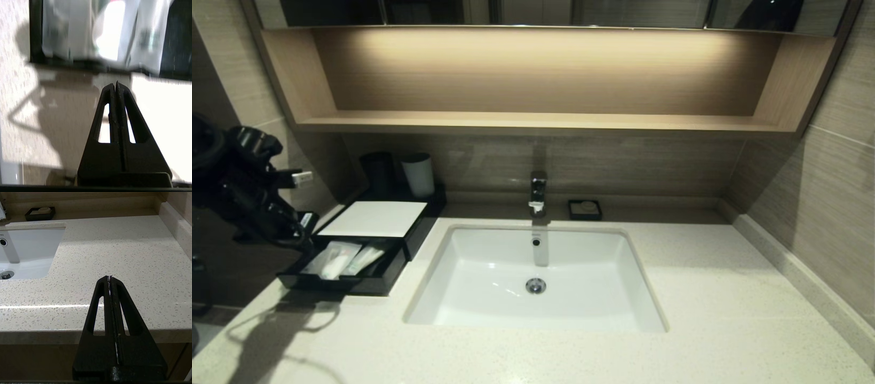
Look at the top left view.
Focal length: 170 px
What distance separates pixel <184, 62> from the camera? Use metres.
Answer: 0.209 metres.
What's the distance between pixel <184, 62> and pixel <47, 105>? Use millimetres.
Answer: 192 millimetres.
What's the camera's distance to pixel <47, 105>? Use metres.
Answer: 0.252 metres.
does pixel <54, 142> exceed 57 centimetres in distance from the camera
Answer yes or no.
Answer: No.
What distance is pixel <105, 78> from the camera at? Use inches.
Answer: 9.2 inches.
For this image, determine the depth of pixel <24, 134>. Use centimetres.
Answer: 26.9 centimetres.
